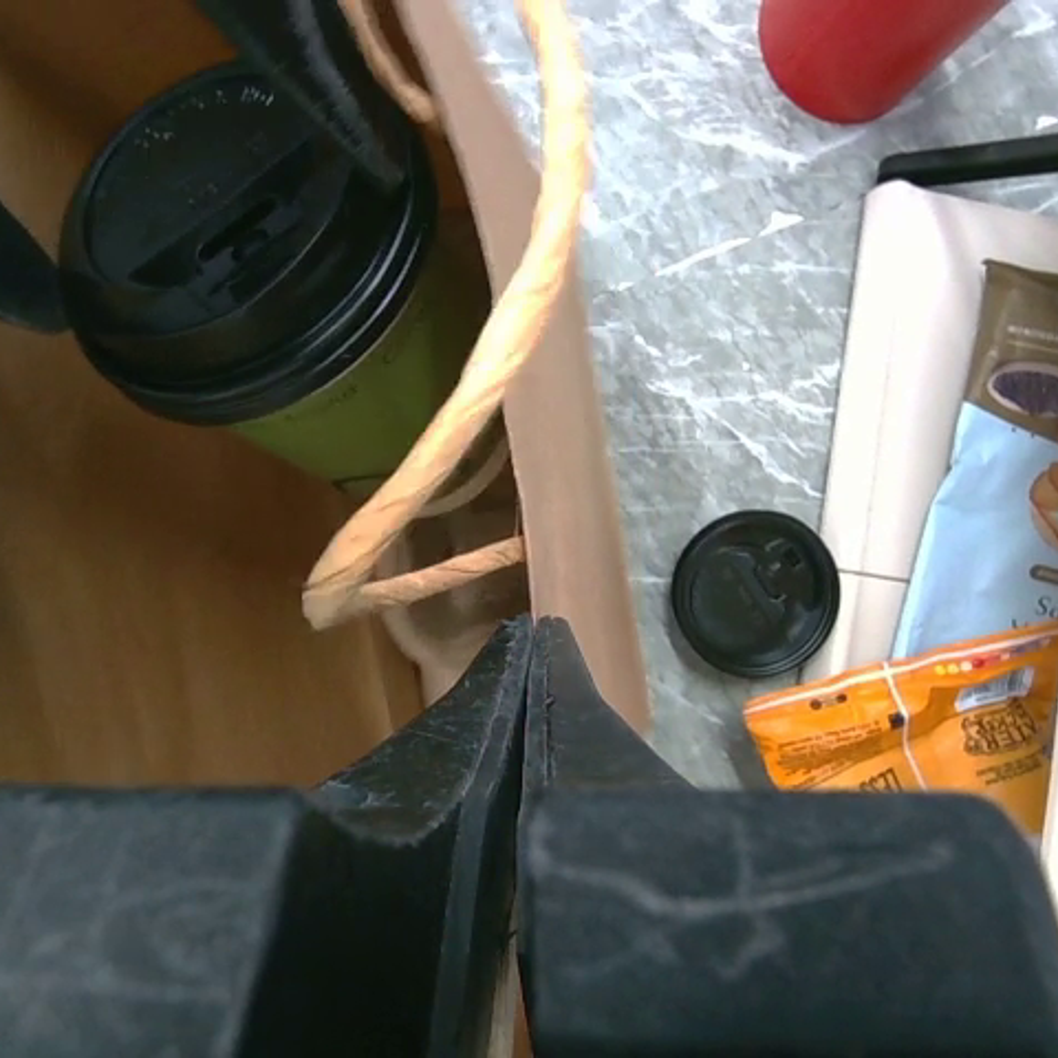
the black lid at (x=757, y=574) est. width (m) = 0.091
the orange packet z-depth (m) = 0.459
